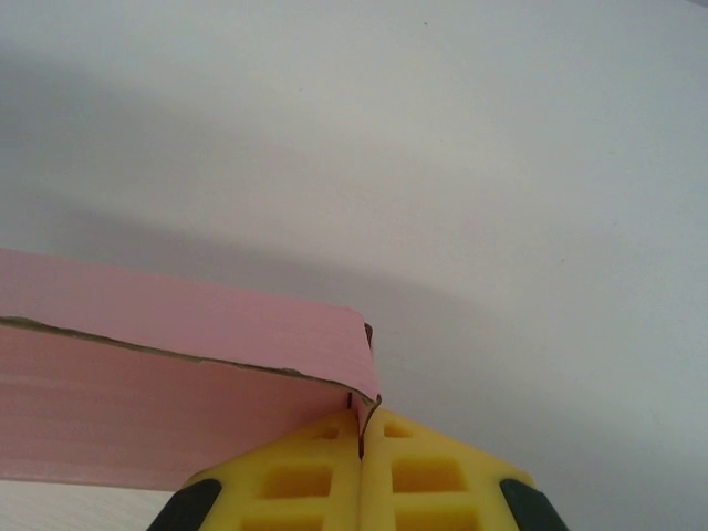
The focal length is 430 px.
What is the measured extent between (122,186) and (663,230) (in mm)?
313

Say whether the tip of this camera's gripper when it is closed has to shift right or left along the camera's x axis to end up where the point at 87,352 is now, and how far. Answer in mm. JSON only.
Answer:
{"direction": "left", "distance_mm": 49}

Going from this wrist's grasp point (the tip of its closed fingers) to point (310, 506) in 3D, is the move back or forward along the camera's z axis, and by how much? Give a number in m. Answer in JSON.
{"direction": "back", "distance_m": 0.035}

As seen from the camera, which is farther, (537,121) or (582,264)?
(537,121)

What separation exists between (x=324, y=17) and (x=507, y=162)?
0.163m

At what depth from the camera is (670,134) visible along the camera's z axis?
307 mm

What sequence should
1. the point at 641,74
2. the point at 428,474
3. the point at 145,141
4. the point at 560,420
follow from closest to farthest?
the point at 428,474 → the point at 560,420 → the point at 145,141 → the point at 641,74

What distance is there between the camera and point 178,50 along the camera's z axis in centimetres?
26.5

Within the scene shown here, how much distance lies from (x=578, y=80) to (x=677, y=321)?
0.187 metres

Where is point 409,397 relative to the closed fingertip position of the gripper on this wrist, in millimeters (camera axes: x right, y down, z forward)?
(23, 24, 101)

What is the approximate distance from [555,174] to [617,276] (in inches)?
2.87

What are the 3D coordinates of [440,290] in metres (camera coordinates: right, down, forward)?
(0.043, 0.013, 0.222)

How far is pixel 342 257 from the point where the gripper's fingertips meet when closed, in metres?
0.134

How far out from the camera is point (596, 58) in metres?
0.333

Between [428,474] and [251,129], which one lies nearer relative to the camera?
[428,474]

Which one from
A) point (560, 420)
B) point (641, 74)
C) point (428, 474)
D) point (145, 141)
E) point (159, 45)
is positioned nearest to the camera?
point (428, 474)

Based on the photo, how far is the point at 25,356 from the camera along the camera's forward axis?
7.6 cm

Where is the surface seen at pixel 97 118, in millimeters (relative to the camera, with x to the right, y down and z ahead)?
(-141, -80, 234)

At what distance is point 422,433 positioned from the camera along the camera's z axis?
0.261ft

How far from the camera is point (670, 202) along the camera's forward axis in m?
0.277

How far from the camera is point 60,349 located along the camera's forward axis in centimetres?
7.6

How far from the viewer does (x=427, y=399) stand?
7.71 inches

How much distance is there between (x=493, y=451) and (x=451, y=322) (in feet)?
0.200

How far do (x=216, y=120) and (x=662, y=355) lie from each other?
0.904 ft

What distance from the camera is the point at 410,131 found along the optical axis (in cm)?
26.7

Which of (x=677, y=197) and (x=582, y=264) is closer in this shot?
(x=582, y=264)

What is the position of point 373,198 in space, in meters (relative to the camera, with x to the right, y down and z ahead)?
(0.010, -0.037, 0.240)
